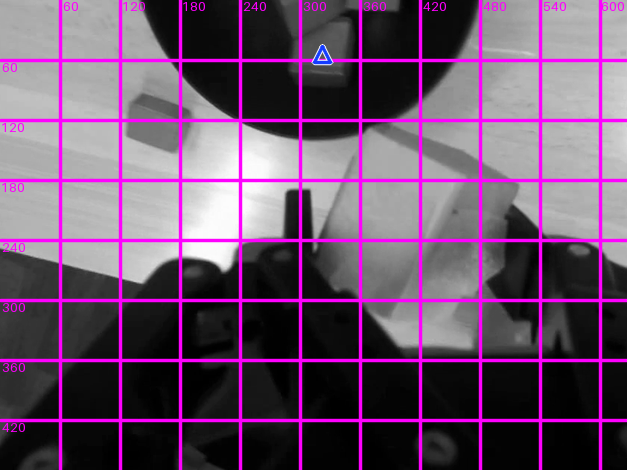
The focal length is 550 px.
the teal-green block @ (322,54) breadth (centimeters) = 3.6
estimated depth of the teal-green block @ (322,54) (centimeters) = 31.1
